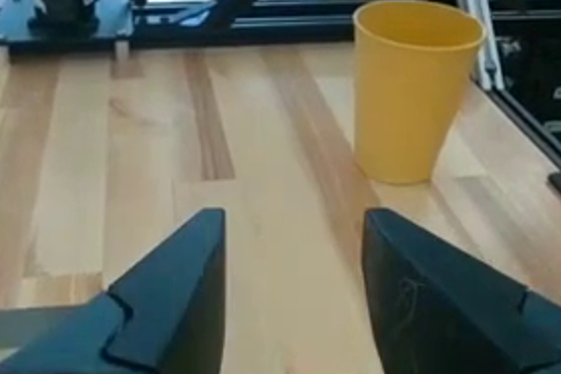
**Question:** The yellow cup at pixel x=393, y=121 length?
**Answer:** 0.121 metres

